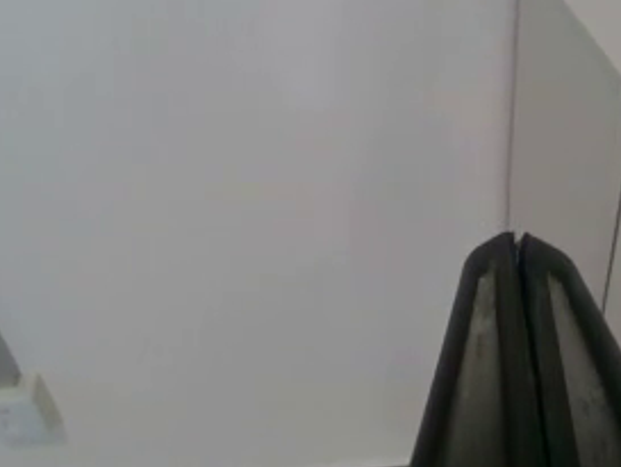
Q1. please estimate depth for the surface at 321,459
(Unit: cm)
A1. Roughly 105.0 cm

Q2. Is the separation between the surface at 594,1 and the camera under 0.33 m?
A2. Nope

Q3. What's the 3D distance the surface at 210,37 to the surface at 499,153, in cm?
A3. Roughly 30.8 cm

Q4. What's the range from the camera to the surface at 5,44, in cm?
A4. Roughly 72.6 cm

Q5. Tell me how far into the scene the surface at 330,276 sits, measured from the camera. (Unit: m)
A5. Roughly 0.870 m

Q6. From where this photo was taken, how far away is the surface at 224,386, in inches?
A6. Roughly 37.9 in

